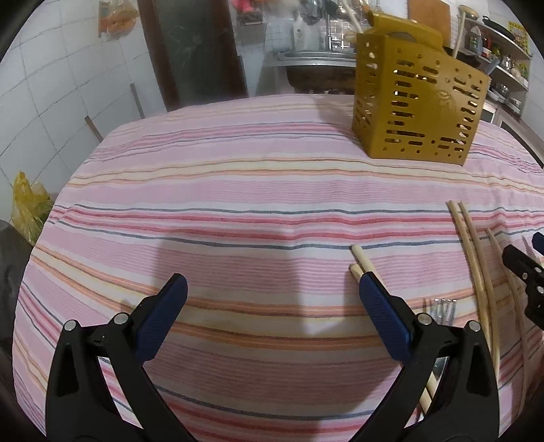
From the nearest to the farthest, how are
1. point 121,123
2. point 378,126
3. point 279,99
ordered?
point 378,126
point 279,99
point 121,123

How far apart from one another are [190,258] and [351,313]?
111 millimetres

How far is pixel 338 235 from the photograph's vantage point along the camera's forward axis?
14.0cm

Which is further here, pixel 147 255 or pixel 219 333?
pixel 147 255

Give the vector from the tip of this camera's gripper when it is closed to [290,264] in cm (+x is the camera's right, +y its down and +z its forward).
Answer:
(1.2, -0.5, 0.0)

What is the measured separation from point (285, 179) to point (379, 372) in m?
0.16

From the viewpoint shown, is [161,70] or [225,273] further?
[161,70]

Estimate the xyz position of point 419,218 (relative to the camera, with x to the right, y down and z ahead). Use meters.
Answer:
(0.120, 0.002, 0.140)

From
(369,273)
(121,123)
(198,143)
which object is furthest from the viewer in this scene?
(121,123)

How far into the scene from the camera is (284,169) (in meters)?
0.19

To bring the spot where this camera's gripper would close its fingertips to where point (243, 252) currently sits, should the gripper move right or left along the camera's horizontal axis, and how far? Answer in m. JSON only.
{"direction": "left", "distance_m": 0.019}

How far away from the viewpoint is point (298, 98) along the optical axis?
1.009 feet

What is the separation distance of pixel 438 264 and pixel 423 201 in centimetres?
6.2

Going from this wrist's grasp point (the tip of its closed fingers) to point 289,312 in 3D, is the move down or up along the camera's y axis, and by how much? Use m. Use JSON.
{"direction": "down", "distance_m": 0.020}

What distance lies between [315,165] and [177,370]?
0.645 ft

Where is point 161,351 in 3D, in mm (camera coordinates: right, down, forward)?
(-68, 82, 96)

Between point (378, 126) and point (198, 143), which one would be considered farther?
point (198, 143)

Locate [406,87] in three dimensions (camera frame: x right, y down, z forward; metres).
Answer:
(0.123, -0.117, 0.135)

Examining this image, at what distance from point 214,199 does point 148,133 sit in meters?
0.23

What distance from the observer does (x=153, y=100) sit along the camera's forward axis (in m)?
1.28

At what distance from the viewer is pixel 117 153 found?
0.866 feet

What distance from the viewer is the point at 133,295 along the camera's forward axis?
11.9 centimetres

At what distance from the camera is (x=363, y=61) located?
6.23 inches

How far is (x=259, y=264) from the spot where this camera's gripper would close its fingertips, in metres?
0.009

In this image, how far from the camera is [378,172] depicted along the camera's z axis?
179 millimetres

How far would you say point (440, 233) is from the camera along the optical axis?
12.7cm

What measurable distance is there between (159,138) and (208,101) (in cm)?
136.8
